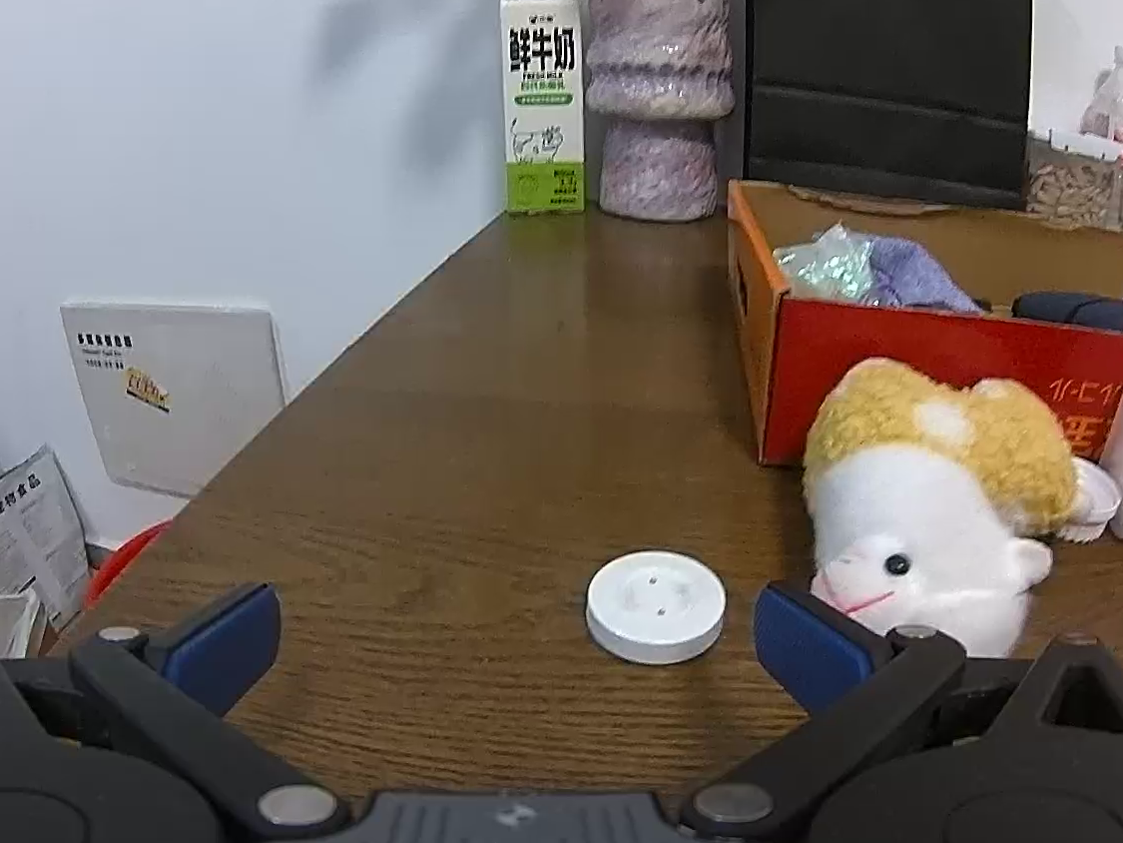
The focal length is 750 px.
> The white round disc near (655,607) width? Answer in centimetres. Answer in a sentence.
The white round disc near (655,607) has a width of 4.1 centimetres.
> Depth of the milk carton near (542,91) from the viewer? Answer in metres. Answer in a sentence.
In this image, the depth of the milk carton near (542,91) is roughly 0.638 metres.
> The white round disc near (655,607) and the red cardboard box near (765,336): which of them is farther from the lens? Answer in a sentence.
Depth comparison of the white round disc near (655,607) and the red cardboard box near (765,336): the farther is the red cardboard box.
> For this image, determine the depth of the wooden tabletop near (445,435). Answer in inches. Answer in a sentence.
The distance from the camera to the wooden tabletop near (445,435) is 12.7 inches.
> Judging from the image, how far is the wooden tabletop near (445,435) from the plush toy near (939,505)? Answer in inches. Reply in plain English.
Straight-line distance, the wooden tabletop near (445,435) to the plush toy near (939,505): 8.1 inches.
